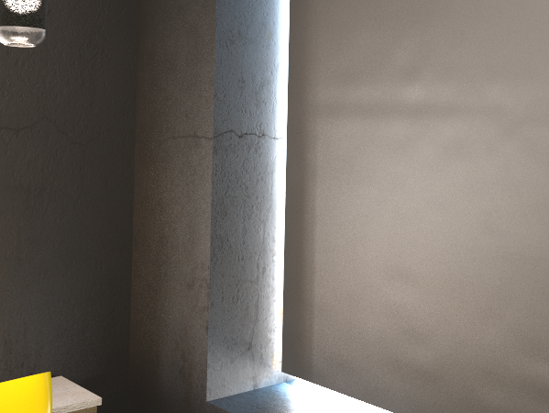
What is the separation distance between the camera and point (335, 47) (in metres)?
3.71

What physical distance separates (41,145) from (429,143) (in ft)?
6.10

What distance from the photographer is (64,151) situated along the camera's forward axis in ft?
13.1

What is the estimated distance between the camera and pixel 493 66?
308 centimetres

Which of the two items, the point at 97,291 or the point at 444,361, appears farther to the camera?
the point at 97,291

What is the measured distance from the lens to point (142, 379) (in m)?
4.27

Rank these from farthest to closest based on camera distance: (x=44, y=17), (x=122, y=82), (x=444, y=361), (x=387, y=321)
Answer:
(x=122, y=82), (x=387, y=321), (x=444, y=361), (x=44, y=17)

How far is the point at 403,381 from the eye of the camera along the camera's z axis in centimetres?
352

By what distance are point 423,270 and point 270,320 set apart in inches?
38.3

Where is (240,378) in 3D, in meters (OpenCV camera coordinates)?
(-0.16, 0.81, 3.98)

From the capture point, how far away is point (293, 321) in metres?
4.02

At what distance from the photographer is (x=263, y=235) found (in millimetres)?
3997

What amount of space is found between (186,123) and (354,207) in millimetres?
909

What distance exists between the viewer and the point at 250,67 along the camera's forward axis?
152 inches

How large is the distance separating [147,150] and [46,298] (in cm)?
88

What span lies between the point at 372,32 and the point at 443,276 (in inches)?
43.0

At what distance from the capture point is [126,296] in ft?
14.2

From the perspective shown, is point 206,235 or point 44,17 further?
point 206,235

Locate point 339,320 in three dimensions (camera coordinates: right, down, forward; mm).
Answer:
(296, 514, 3786)

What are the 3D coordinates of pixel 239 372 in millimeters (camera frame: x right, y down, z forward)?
(-166, 778, 3976)

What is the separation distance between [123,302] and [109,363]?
0.31m

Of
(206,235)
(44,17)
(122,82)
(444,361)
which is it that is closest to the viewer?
(44,17)

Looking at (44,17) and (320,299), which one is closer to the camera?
(44,17)
